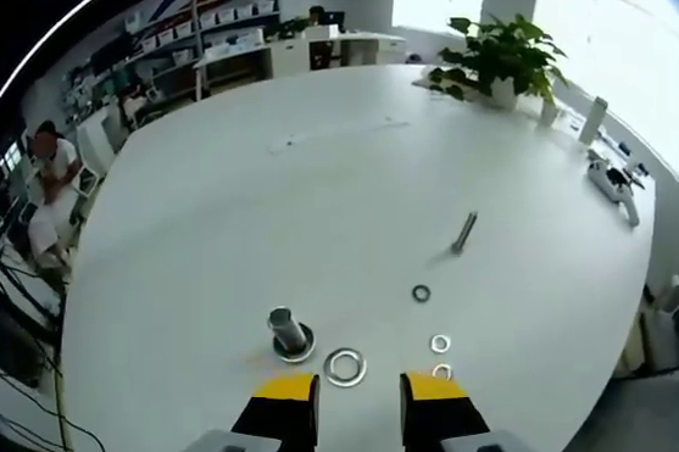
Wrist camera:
Please work out how wide the washer at column 345, row 383 is.
Options: 0.020 meters | 0.037 meters

0.037 meters

The potted plant at column 507, row 72 to the washer at column 345, row 383, how far?
Options: 0.462 meters | 0.822 meters

0.822 meters

Which one is closer to the lens, the washer at column 345, row 383 or the potted plant at column 507, row 72, in this image?
Options: the washer | the potted plant

the washer

